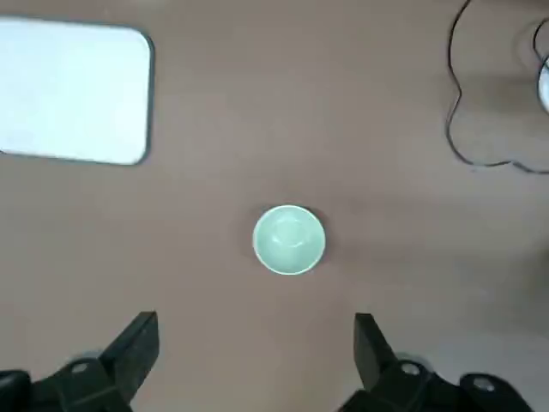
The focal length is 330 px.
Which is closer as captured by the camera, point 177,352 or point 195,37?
point 195,37

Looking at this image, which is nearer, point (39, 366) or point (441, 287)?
point (441, 287)

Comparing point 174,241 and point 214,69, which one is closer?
point 214,69

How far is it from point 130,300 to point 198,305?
0.14m

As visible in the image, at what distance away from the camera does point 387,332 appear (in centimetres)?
62.2

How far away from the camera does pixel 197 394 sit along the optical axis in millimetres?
670

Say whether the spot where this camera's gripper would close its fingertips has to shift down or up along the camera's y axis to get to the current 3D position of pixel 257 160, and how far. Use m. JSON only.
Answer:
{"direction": "up", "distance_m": 0.141}

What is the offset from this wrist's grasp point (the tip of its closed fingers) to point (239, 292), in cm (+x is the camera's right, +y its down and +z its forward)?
(-6.1, 10.5, 48.2)

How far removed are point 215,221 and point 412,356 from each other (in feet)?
1.47

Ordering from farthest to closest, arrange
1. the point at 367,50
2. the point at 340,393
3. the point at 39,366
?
the point at 39,366 > the point at 340,393 > the point at 367,50

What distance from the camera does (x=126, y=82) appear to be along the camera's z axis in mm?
603

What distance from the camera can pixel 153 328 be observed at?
0.14 metres

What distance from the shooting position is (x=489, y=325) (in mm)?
604

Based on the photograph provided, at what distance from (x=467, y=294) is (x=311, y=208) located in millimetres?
324

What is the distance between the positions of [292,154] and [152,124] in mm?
266

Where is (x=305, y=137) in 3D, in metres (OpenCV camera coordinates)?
(0.053, -0.130, 0.593)

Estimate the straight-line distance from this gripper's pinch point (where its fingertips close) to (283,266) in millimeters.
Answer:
438

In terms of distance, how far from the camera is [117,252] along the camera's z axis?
64.8 centimetres

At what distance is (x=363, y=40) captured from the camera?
0.57 m

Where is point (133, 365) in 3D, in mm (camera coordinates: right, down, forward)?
(-50, 55, 117)

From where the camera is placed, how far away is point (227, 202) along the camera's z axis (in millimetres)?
619

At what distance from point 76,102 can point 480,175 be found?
29.23 inches

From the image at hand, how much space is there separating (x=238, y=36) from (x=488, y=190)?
1.689ft

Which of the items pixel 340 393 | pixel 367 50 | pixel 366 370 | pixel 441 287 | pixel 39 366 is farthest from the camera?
pixel 39 366

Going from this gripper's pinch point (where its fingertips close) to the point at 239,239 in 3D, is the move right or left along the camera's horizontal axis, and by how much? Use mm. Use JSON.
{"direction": "left", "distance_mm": 60}

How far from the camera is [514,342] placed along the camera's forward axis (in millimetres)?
603

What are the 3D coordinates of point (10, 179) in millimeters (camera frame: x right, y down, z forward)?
(-522, -61, 649)
